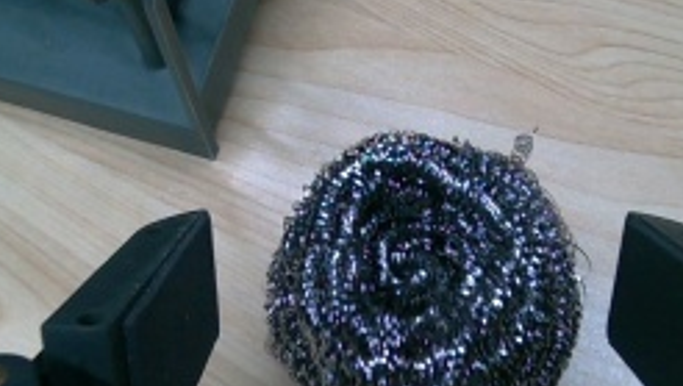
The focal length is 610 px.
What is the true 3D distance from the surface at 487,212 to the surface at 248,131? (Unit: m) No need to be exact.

0.09 m

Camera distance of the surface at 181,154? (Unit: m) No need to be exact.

0.18 m

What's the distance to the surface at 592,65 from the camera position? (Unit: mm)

183 mm

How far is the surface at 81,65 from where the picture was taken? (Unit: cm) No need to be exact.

17 cm

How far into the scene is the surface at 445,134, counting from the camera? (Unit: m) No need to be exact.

0.17 m

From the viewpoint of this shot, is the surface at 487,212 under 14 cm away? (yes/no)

Yes

